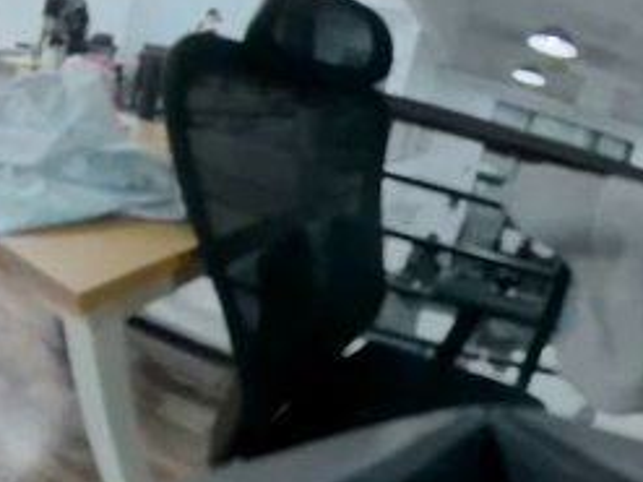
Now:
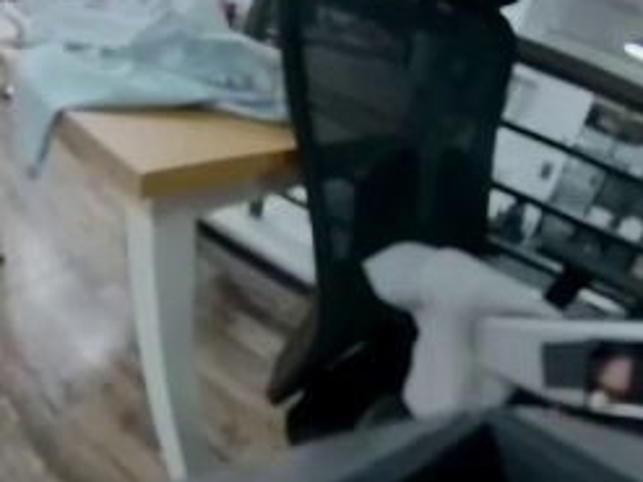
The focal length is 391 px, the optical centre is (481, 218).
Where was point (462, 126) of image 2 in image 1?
[348, 195]
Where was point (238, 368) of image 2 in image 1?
[174, 447]
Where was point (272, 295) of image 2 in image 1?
[195, 371]
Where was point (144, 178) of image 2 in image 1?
[81, 296]
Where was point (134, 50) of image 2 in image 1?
[42, 166]
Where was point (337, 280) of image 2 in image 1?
[253, 350]
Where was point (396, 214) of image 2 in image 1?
[297, 287]
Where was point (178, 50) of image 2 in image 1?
[81, 160]
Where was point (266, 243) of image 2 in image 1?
[181, 319]
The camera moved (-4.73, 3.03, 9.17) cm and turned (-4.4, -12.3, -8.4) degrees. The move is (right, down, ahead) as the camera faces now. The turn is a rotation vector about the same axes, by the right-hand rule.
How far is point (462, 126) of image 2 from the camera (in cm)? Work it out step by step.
In image 1: (348, 195)
Lens distortion: small
With the camera's turn undone = (348, 195) rotated by (4.4, 12.3, 8.4) degrees = (442, 154)
Parallax in y = 154 - 126 = 28 px
Pixels from centre = 154 - 218 = -64 px
Depth = (focal length * move down - pixels from centre * move ahead) / parallax = (391 * 3.03 - (-64) * 9.17) / 28 = (1184.73 - (-586.88)) / 28 = 1771.61 / 28 = 63.3 cm
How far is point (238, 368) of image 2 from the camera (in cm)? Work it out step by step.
In image 1: (174, 447)
Lens distortion: too large to triangulate
Depth ≈ 92.3 cm
